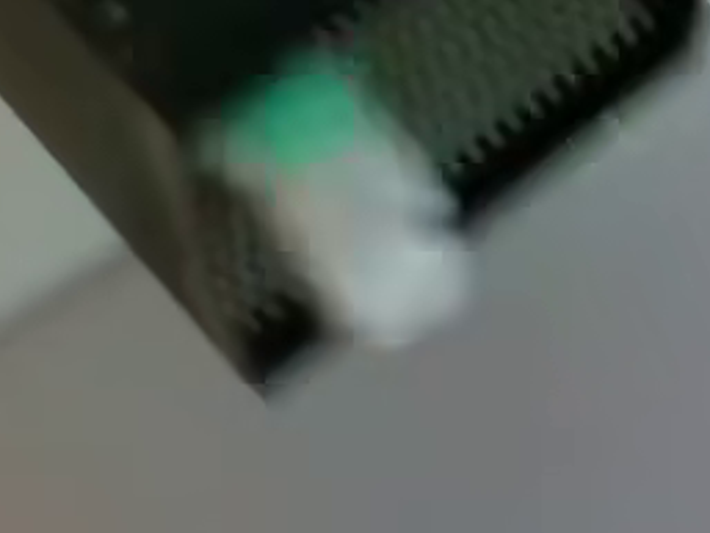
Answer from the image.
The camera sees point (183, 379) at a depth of 16in.
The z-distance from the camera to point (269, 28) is 5in.
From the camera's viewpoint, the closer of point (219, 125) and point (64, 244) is point (219, 125).
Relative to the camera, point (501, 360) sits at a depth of 16in.
